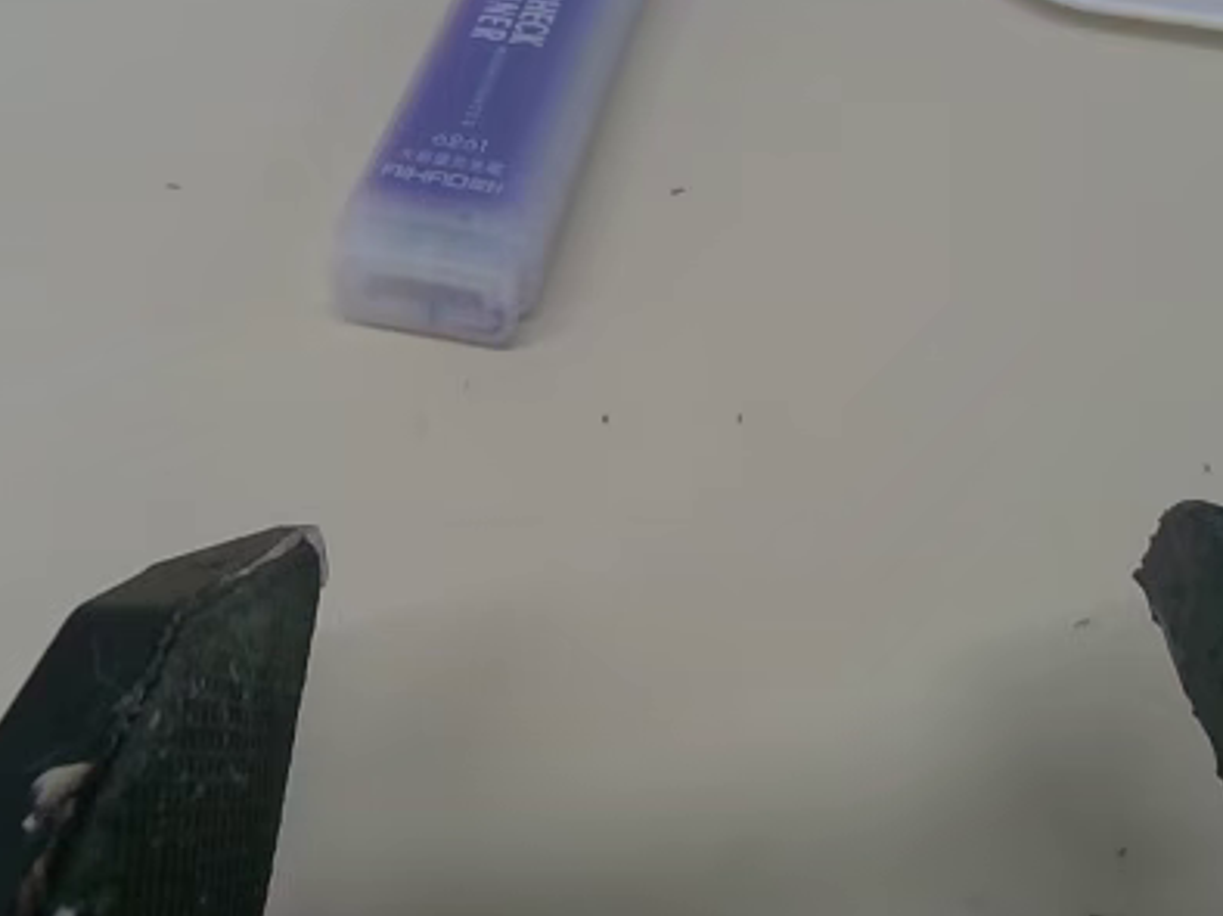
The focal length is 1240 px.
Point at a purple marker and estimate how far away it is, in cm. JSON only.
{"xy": [460, 200], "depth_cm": 15.1}
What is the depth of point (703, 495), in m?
0.14
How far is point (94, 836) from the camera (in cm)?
6.3
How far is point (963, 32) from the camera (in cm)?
20.5
